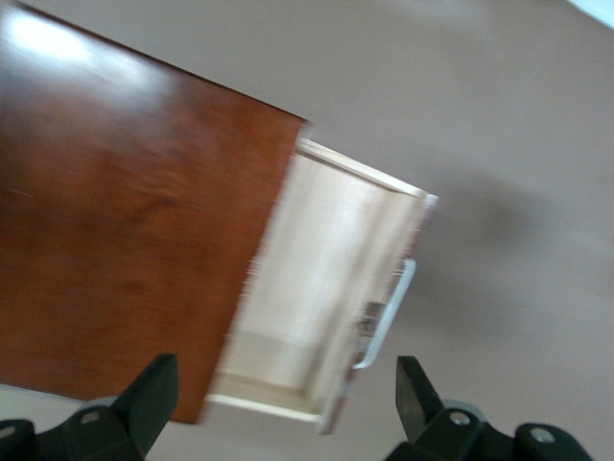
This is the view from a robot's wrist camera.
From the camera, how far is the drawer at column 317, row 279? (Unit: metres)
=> Depth: 0.603 m.
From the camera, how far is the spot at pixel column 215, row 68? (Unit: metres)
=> Depth: 0.524 m.
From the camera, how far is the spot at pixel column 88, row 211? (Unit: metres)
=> Depth: 0.337 m.
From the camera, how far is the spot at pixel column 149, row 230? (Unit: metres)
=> Depth: 0.348 m.
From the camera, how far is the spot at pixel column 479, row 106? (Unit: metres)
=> Depth: 0.595 m.
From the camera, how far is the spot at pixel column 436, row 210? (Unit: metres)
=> Depth: 0.620 m.
